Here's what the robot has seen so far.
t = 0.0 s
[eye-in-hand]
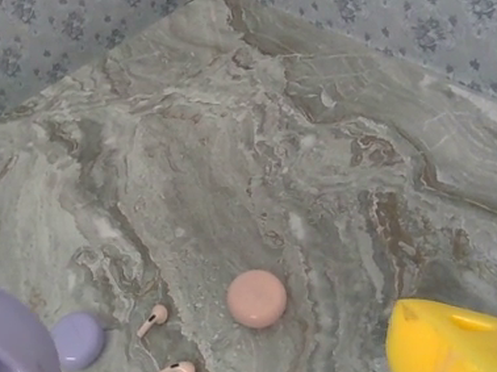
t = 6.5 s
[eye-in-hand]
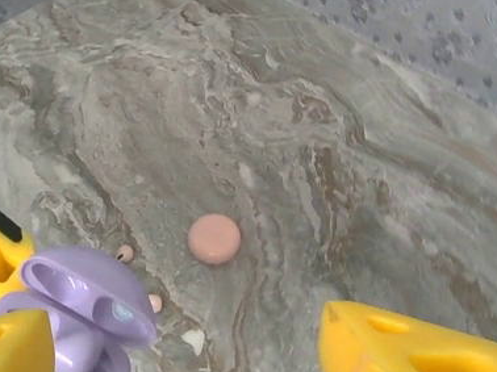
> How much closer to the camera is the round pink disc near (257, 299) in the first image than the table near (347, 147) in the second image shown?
13.7 centimetres.
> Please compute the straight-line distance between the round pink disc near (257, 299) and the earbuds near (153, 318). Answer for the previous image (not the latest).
Around 9.2 centimetres.
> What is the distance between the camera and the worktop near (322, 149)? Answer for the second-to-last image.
Around 54.7 centimetres.
